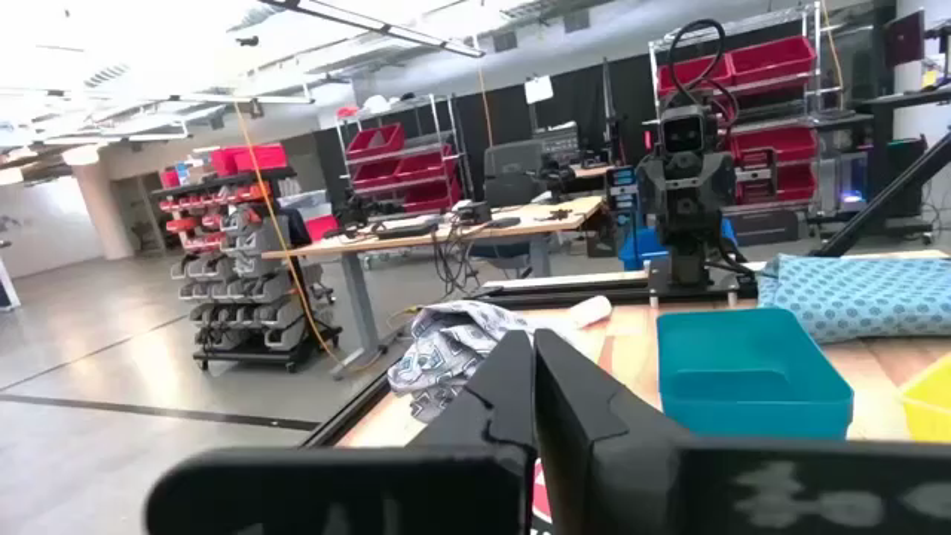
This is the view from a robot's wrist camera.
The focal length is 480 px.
The lateral correction needed for the patterned cloth at (461,327) is to the left.
The photo places the patterned cloth at (461,327) at a depth of 46.9 cm.
